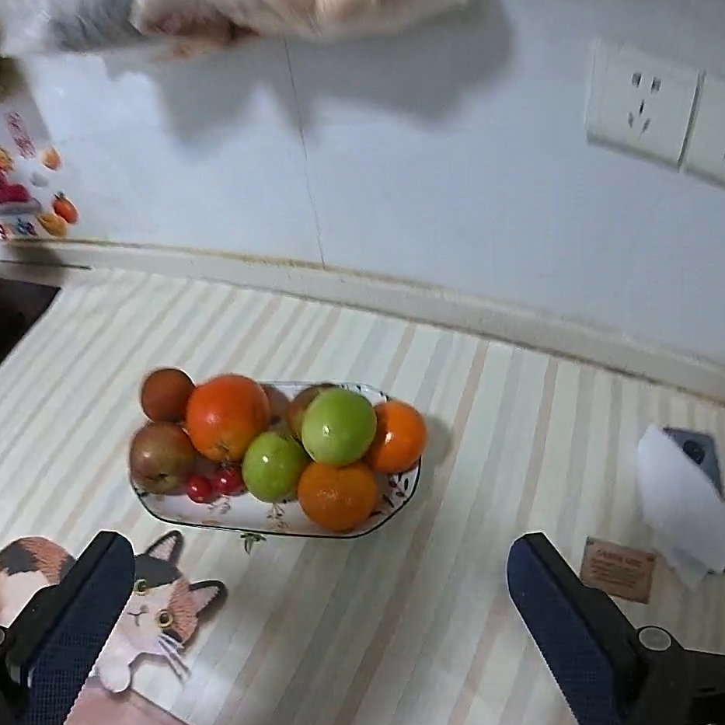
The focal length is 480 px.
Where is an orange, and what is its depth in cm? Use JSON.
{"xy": [337, 497], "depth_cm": 36.4}
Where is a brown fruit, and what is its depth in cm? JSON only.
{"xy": [160, 455], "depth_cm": 39.7}
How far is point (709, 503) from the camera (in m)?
0.319
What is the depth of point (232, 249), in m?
0.589
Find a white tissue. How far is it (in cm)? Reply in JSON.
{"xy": [687, 514], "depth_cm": 32.7}
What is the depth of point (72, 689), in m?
0.075
